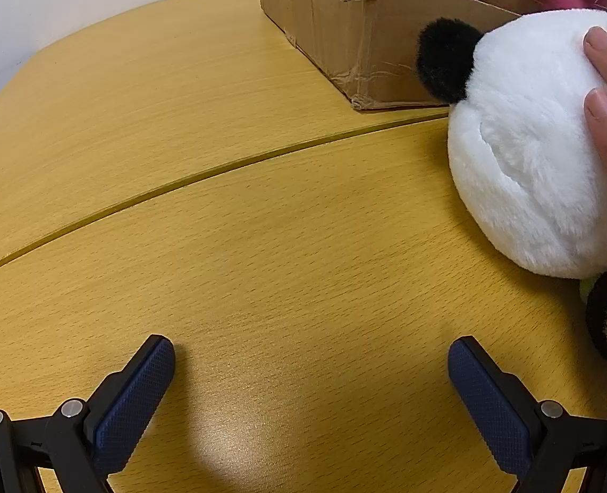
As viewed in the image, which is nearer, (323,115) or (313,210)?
(313,210)

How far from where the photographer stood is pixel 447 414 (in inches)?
4.14

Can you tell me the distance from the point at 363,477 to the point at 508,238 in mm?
112

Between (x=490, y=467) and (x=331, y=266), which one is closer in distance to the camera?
(x=490, y=467)

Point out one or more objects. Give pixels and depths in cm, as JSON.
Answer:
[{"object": "open cardboard box", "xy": [370, 35], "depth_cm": 16.8}, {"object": "white plush panda", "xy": [529, 153], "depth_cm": 9.6}]

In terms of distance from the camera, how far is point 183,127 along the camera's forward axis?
215mm

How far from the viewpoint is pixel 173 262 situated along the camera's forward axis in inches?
5.87

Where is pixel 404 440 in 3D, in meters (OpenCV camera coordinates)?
(0.037, 0.071, 0.101)

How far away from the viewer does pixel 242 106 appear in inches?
8.96

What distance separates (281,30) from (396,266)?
1.134ft

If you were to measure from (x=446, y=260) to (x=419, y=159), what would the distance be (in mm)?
74

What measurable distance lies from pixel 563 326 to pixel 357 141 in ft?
0.53

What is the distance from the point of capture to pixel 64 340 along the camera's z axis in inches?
4.86

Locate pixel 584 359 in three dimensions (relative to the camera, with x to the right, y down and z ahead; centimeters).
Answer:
(13.6, 5.6, 10.9)

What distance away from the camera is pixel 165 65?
0.967ft

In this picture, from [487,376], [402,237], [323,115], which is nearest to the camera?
[487,376]

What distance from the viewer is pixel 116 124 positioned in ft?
0.75

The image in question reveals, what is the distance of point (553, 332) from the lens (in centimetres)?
12.0
